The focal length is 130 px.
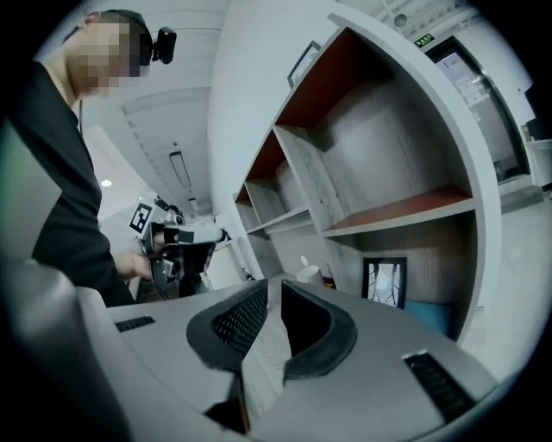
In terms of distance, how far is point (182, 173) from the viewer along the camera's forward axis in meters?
2.065

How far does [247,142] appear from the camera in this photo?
2.292 ft

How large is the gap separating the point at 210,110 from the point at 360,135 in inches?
73.58

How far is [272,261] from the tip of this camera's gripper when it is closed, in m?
0.766

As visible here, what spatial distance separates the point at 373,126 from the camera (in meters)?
0.202

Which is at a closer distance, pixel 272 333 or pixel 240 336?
pixel 240 336

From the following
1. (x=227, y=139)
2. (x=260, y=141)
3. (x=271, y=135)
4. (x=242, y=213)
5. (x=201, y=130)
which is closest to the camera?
(x=271, y=135)

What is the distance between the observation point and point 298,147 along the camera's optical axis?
288 mm

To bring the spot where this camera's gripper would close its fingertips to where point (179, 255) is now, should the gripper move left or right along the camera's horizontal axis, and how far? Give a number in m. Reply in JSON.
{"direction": "left", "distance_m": 0.185}

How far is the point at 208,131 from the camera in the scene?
5.576 ft

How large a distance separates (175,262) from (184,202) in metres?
4.834

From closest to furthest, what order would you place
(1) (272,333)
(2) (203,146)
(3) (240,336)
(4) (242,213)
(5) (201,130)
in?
1. (3) (240,336)
2. (1) (272,333)
3. (4) (242,213)
4. (5) (201,130)
5. (2) (203,146)

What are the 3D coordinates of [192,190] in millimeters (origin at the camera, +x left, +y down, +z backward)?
(2494, -848, -3467)

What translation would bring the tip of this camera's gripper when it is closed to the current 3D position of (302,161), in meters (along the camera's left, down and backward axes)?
(-0.067, -0.186, -0.175)

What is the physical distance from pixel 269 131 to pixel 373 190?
11.29 inches

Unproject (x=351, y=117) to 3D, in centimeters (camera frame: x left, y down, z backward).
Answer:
(-17.2, -23.2, -23.1)

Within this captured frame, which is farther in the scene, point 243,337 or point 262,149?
point 262,149

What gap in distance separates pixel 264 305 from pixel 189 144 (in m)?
2.747

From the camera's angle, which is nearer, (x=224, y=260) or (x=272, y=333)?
(x=272, y=333)

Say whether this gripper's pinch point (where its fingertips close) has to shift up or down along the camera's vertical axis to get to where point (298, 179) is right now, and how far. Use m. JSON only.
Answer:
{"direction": "up", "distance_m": 0.136}

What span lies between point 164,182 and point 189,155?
1074 millimetres

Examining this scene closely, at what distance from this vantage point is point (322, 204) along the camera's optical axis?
0.920 feet

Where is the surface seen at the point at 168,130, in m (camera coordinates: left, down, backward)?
(1.626, -1.329, -1.408)

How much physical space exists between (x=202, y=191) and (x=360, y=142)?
4.428 meters

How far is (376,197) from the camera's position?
252mm

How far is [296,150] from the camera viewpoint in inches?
11.07

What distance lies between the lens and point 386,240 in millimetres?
256
